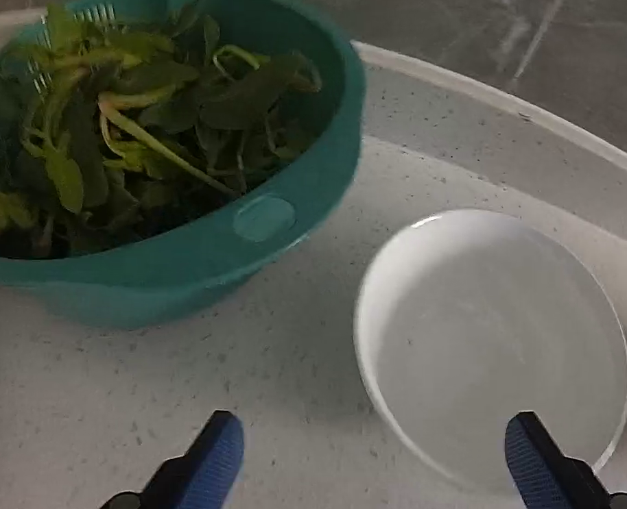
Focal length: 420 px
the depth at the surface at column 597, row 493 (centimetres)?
Roughly 6.0cm.
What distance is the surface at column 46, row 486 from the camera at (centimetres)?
That's 13.9cm.
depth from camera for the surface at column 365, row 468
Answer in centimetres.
Looks like 15.9cm.
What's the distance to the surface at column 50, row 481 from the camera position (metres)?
0.141m or so.
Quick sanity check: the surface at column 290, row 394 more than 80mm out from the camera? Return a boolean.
true
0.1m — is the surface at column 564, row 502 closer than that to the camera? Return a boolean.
true
